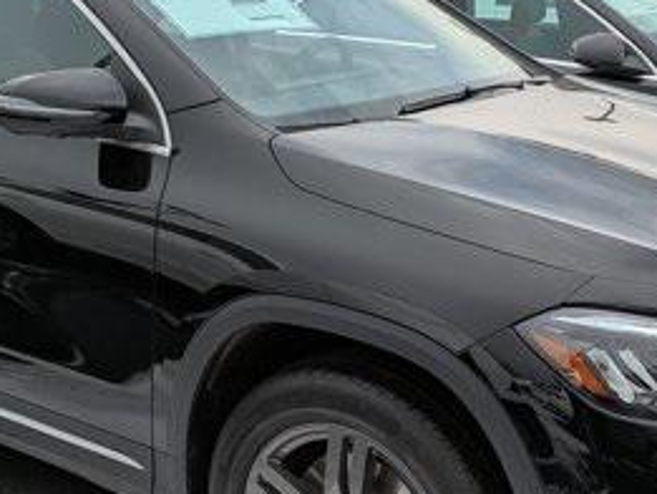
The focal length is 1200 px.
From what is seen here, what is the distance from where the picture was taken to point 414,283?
2.41 metres

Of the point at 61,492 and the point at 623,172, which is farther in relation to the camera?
the point at 61,492

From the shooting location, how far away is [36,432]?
10.2 feet

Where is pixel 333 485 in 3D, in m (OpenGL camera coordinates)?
(0.01, -0.51, -2.60)

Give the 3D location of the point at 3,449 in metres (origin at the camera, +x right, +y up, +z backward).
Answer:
(-1.06, -0.66, -3.90)

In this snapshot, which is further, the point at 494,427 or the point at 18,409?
the point at 18,409

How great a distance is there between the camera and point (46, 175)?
2.96 metres

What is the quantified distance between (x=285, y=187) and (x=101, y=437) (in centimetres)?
82

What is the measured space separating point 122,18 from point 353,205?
838 mm

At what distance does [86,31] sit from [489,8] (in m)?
3.64

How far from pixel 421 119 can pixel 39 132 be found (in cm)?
96

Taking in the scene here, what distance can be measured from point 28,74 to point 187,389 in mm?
937

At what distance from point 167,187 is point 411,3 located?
57.0 inches

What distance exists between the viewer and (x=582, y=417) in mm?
2270

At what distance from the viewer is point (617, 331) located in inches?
90.4

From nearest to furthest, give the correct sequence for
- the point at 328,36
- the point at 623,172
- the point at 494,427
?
the point at 494,427, the point at 623,172, the point at 328,36

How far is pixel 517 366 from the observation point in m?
2.30

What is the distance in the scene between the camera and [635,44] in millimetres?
5835

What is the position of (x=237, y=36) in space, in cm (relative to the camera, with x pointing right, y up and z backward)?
(-24, 55, -312)

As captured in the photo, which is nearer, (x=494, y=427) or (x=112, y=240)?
(x=494, y=427)

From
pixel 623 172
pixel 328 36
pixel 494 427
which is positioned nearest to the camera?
pixel 494 427

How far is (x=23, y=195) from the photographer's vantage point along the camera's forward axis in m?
2.99

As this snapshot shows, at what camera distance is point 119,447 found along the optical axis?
2932 millimetres
